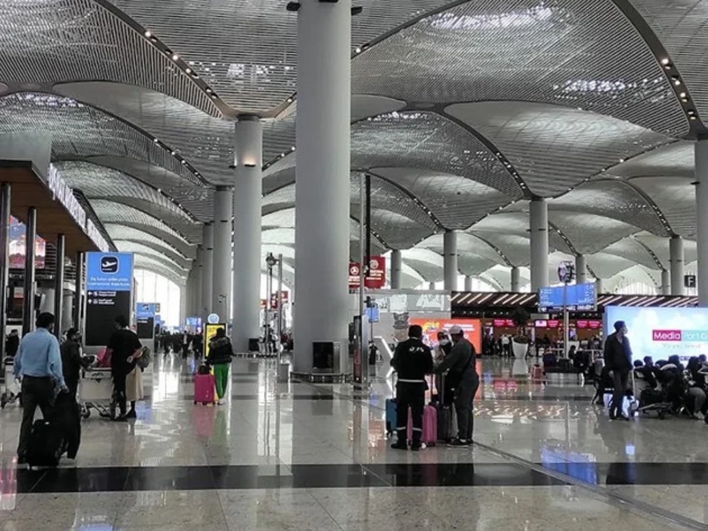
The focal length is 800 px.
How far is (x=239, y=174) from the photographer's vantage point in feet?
111

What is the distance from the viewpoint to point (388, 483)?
6843 mm

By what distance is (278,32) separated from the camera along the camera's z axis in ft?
88.4

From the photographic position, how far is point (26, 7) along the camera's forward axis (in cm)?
2522

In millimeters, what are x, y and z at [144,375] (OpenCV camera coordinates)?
(-6261, 3274, 23663)

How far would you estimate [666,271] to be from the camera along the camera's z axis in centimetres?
8053

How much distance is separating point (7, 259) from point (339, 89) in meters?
9.06

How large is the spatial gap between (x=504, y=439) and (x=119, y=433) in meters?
4.82

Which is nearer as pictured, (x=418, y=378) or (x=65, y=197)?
(x=418, y=378)

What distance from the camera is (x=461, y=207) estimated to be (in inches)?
2361

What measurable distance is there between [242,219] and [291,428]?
936 inches

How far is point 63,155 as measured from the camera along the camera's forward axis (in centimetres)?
4762

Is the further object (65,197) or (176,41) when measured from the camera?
(176,41)

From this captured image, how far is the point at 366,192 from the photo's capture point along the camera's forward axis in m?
30.7

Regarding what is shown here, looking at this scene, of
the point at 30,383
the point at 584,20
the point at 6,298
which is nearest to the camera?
the point at 30,383

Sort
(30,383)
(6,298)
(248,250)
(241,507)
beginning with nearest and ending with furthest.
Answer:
(241,507), (30,383), (6,298), (248,250)

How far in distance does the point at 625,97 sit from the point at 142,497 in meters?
30.0

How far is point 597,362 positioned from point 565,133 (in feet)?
80.7

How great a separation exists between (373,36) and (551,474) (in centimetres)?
2129

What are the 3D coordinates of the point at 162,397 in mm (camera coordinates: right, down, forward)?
(-3758, 2588, 15526)

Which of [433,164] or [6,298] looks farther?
[433,164]

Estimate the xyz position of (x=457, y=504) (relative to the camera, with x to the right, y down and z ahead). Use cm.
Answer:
(78, 180, 604)

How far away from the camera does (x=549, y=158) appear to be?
44.3m
